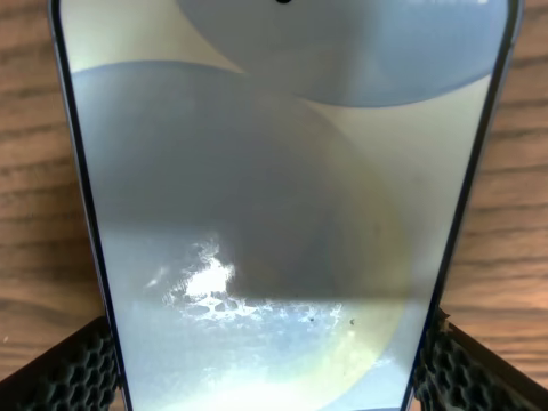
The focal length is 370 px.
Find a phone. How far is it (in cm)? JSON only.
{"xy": [281, 119], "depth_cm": 6.6}
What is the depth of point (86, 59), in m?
0.06
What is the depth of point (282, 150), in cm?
6.8
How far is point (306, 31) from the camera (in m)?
0.06
